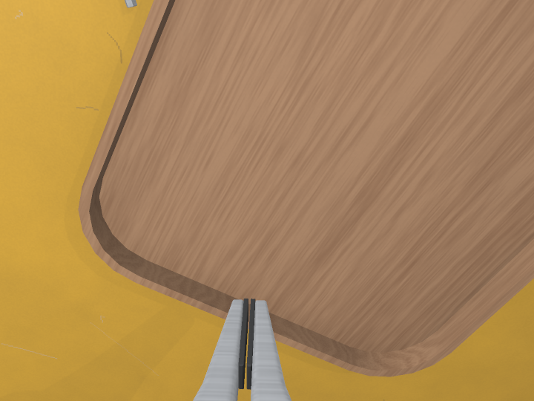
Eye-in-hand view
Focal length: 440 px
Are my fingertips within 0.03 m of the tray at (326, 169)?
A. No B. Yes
A. No

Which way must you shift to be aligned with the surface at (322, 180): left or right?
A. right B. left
A. right

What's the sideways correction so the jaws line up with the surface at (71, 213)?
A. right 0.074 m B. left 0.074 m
B. left 0.074 m

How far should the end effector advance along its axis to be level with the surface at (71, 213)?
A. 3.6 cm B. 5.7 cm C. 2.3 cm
A. 3.6 cm

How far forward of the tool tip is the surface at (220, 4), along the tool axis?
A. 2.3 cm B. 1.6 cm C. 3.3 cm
C. 3.3 cm

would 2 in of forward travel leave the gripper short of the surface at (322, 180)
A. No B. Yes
A. No

